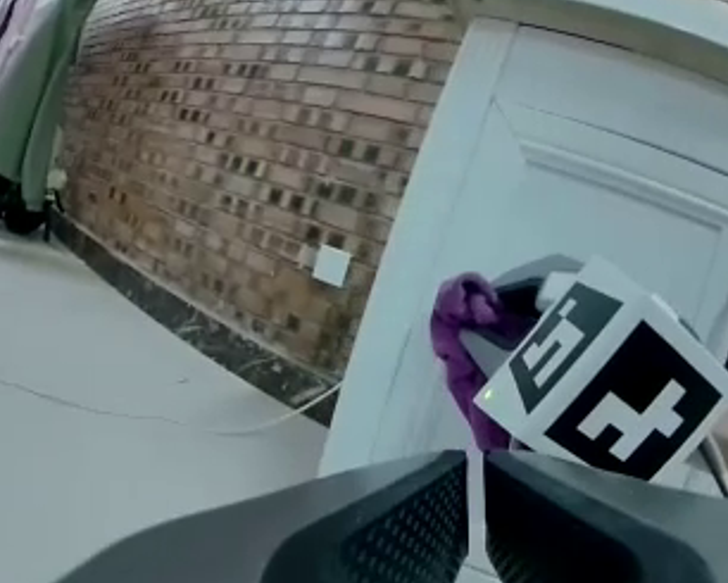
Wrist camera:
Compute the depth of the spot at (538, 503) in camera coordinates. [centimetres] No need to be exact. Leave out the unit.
7
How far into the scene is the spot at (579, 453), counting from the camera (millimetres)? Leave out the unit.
102
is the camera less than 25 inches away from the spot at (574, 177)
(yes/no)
Yes.
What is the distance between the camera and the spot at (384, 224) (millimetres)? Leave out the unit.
857
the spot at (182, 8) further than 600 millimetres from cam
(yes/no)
Yes.
